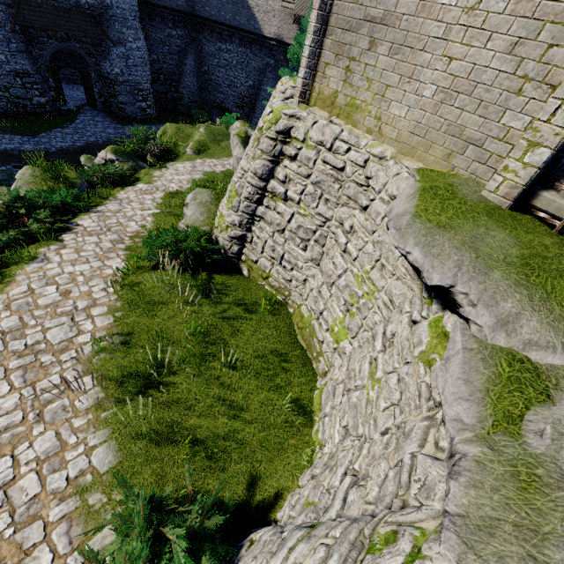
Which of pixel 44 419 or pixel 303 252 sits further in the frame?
pixel 303 252

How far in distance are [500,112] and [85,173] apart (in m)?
13.8

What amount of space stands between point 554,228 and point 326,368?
4.48m

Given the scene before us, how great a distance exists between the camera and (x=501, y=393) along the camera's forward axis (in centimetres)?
240

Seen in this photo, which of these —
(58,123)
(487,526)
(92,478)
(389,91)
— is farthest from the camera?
(58,123)

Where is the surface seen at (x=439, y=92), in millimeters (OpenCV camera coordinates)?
(2617, -3159, 4691)

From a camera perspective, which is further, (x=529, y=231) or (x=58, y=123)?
(x=58, y=123)

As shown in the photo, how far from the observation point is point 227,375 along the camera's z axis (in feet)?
19.5

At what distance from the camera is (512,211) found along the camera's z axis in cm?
423

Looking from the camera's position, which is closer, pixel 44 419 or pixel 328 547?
pixel 328 547

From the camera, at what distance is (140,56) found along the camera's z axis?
2391cm

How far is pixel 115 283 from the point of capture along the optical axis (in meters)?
6.74

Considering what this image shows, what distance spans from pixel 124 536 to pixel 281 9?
1284 inches

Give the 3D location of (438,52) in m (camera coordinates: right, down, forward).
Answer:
(2.51, -3.69, 4.53)

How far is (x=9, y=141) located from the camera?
17.6 metres

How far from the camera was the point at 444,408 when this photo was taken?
261 cm

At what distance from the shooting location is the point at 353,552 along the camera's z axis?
2.04 m

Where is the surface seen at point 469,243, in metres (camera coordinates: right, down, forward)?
(2.19, -0.45, 3.30)

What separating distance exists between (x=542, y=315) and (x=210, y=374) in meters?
5.35

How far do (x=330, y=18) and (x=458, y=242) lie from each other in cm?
545

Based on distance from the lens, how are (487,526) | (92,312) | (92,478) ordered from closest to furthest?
(487,526) < (92,478) < (92,312)

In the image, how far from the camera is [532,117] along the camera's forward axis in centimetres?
399

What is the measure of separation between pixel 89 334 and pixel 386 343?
19.4 ft
